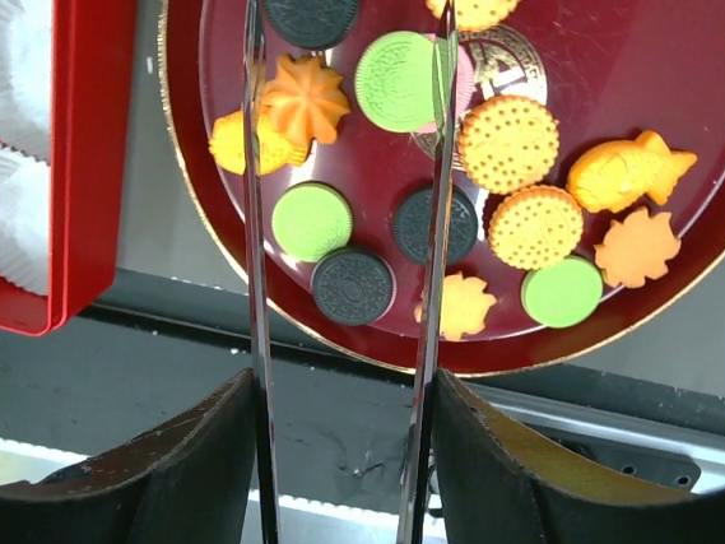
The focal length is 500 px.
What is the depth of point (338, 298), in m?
0.281
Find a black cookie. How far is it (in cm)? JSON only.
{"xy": [352, 280], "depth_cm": 27.6}
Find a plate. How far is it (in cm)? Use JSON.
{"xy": [669, 66], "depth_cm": 24.1}
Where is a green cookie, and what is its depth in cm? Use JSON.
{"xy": [312, 223], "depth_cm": 27.5}
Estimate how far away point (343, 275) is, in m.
0.275
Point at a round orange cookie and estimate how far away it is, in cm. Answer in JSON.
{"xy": [537, 226], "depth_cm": 25.9}
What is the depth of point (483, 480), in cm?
8.9
